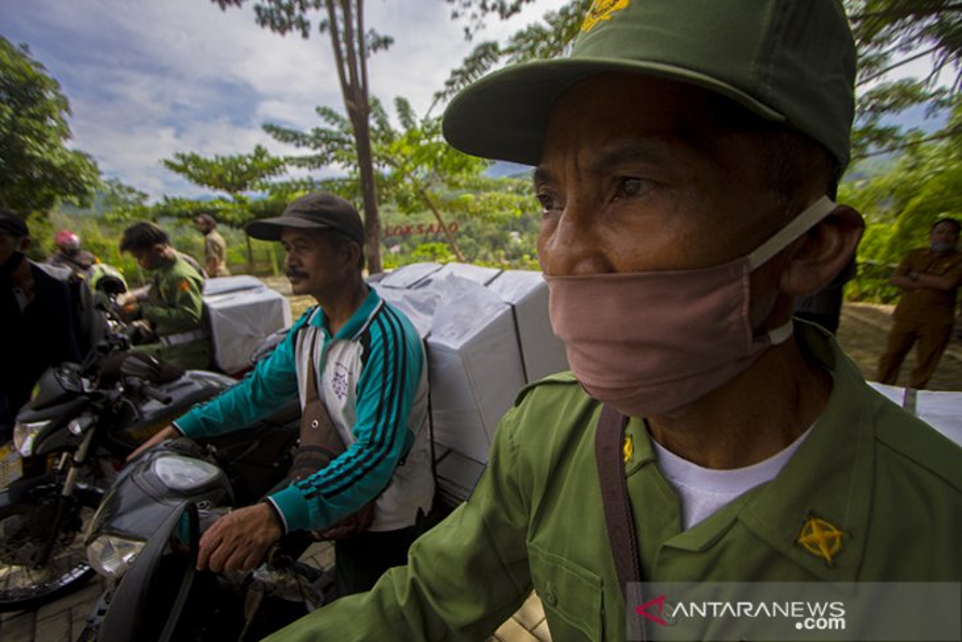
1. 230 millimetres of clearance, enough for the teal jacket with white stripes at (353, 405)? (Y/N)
N
